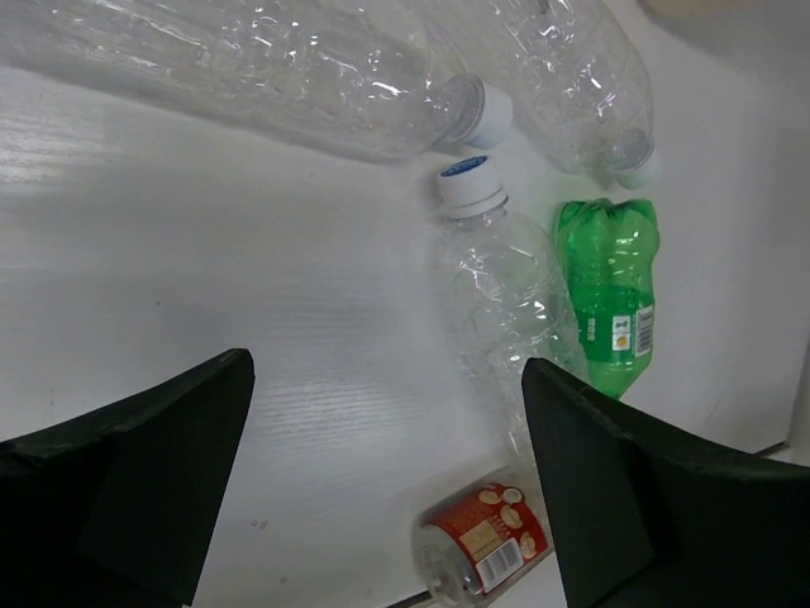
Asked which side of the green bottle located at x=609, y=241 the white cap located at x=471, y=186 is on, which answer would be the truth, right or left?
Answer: left
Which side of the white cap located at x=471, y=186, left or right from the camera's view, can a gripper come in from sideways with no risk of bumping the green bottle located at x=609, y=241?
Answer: left
